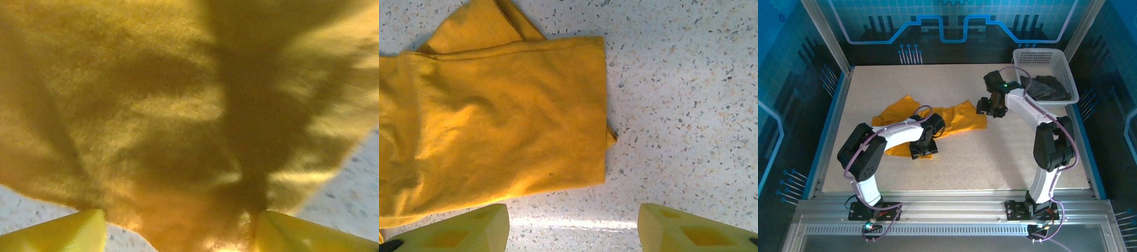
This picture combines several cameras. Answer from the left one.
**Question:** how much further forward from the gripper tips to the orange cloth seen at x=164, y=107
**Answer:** 0.008 m

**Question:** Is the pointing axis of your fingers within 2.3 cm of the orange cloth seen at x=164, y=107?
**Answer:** No

